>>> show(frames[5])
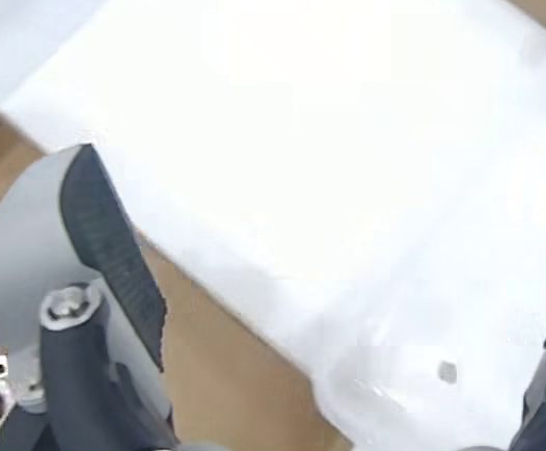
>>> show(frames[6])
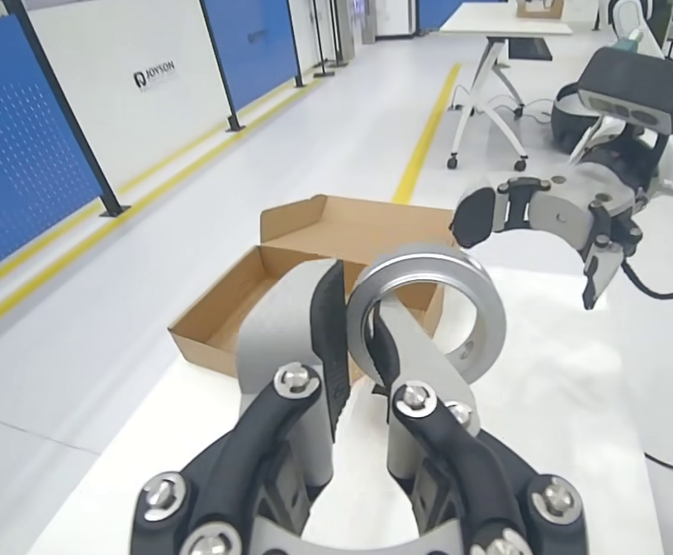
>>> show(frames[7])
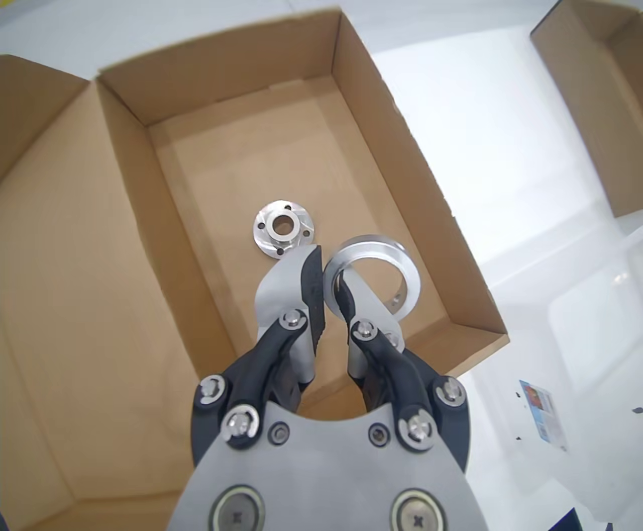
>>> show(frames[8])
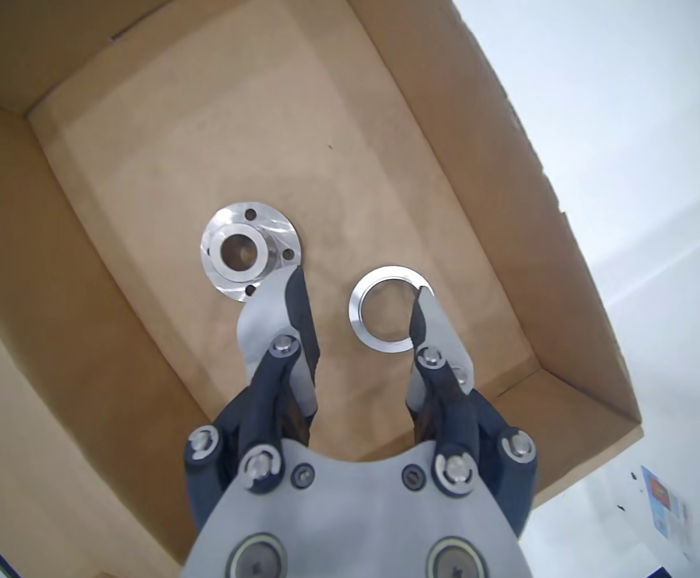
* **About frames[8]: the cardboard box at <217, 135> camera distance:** 5.9 inches
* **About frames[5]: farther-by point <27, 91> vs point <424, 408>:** 3.1 inches
